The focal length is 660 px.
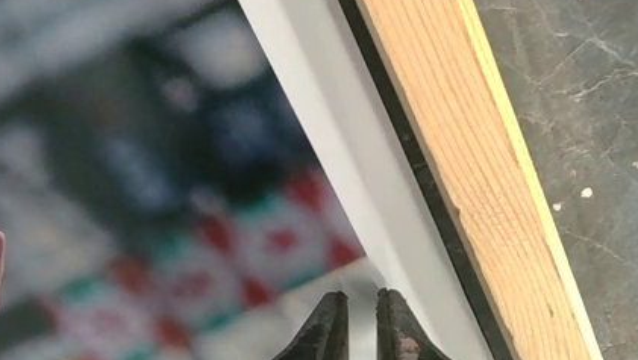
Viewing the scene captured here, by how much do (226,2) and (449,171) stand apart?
0.05 m

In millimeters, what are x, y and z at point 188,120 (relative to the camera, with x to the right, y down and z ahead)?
(-25, -12, 132)

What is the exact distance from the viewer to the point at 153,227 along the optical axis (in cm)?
14.0

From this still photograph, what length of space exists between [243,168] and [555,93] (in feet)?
0.23

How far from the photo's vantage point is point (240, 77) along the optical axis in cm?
13.0

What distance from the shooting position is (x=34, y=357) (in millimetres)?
150

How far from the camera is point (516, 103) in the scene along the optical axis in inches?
5.52

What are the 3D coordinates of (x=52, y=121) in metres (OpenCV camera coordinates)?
(-0.051, -0.011, 0.131)

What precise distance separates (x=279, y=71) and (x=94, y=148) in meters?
0.04

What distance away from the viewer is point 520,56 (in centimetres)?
13.7

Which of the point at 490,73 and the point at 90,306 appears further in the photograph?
the point at 90,306

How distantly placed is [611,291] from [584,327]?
2.5 cm

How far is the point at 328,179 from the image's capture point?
138mm

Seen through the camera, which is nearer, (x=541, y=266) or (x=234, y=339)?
(x=541, y=266)

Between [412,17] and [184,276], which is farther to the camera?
[184,276]

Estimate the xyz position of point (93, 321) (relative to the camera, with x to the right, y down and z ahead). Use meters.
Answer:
(-0.050, 0.032, 0.148)

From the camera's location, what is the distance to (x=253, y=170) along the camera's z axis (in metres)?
0.14

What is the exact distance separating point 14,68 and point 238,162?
44 mm

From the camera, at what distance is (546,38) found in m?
0.14

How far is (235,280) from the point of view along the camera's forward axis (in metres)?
0.15
